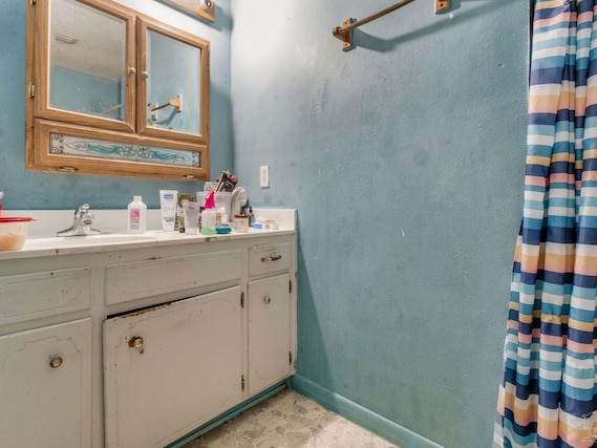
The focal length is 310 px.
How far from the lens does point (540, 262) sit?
0.83 meters

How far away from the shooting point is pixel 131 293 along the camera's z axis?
994 mm

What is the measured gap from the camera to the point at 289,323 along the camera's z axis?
154cm

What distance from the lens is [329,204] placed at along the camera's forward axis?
1.41 m

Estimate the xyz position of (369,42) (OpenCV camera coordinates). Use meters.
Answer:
(0.29, -0.73, 1.26)

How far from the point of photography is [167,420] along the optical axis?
1080 mm

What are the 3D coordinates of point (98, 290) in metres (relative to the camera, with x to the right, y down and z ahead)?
(-0.59, 0.19, 0.93)

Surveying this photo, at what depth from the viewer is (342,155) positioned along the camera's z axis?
136 centimetres

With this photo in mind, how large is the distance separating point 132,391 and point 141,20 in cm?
154

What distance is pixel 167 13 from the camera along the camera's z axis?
1565mm

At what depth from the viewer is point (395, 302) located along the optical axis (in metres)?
1.21

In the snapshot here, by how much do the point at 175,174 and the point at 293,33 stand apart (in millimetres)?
909

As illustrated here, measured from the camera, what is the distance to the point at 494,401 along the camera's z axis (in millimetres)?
978

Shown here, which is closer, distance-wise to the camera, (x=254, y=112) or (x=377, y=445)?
(x=377, y=445)

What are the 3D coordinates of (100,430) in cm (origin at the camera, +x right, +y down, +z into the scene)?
(-58, 61, 93)

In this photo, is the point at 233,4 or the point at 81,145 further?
the point at 233,4

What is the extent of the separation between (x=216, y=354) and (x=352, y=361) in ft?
1.87

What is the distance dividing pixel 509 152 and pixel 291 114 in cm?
97

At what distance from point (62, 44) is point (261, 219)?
1075mm

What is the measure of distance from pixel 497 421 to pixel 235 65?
1.99 metres

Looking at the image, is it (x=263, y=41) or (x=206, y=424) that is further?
(x=263, y=41)

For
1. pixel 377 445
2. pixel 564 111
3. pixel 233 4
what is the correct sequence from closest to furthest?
pixel 564 111, pixel 377 445, pixel 233 4

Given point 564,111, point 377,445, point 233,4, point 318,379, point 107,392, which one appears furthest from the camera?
point 233,4
